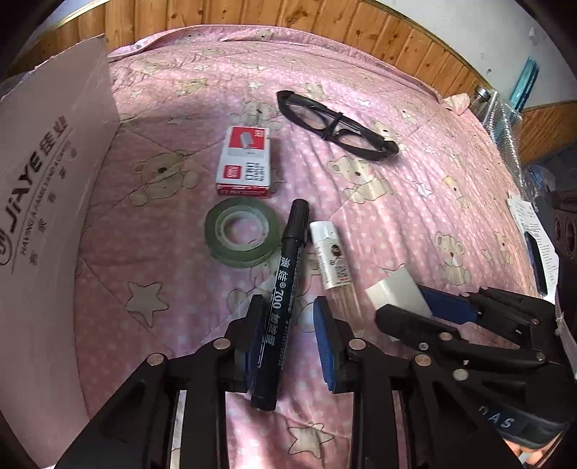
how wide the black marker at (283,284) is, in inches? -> 0.5 in
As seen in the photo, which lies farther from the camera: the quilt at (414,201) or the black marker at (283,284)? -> the quilt
